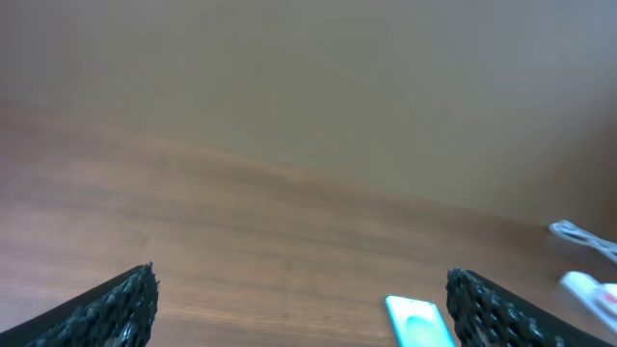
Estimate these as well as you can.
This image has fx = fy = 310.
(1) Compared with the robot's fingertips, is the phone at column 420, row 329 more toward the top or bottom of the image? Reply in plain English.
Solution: The phone at column 420, row 329 is nearer the bottom of the image than the robot's fingertips.
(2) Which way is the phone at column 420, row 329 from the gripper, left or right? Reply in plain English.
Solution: Right, no doubt.
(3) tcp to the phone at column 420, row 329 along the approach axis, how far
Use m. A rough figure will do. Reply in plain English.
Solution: I'd say 0.17 meters.
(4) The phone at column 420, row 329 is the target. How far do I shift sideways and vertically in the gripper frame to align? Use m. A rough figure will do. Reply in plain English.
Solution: Move 0.13 meters right and 0.24 meters down.
